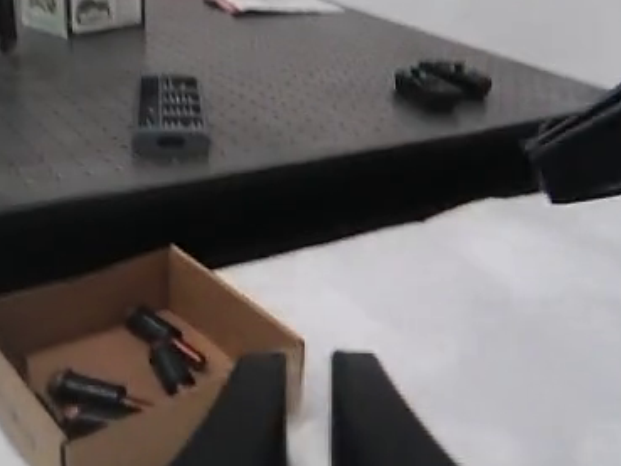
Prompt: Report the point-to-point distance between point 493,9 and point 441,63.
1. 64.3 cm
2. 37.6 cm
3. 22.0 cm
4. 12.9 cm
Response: 3. 22.0 cm

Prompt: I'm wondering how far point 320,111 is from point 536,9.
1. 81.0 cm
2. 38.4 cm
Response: 2. 38.4 cm

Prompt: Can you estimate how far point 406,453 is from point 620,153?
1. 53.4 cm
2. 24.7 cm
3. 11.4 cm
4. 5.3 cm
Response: 2. 24.7 cm

